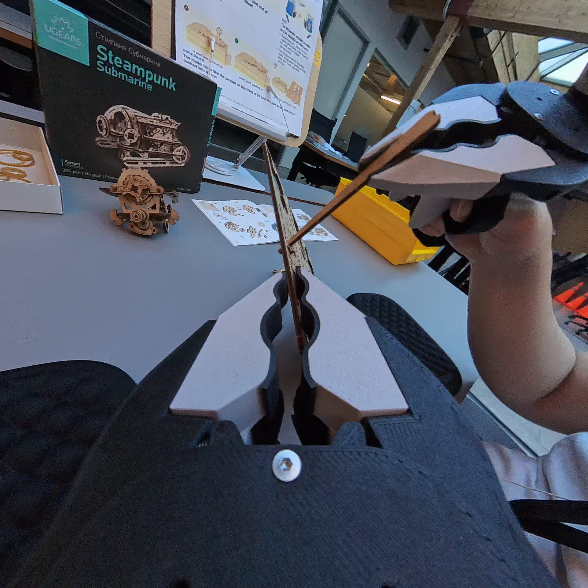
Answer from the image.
**Question:** Given point x=67, y=48 and point x=545, y=120, return the one farther from the camera.
1) point x=545, y=120 2) point x=67, y=48
**Answer:** 2)

**Question:** Now find how far point x=153, y=98 is from point x=545, y=120.
1) 41.1 cm 2) 67.8 cm 3) 24.9 cm
**Answer:** 1)

**Question:** What distance is there between point x=447, y=45 and point x=45, y=121?
1) 548.4 cm 2) 1184.2 cm
**Answer:** 1)

**Question:** Based on this photo, what's the distance between point x=67, y=48 and point x=135, y=152?
1) 19.0 cm 2) 11.2 cm
**Answer:** 2)

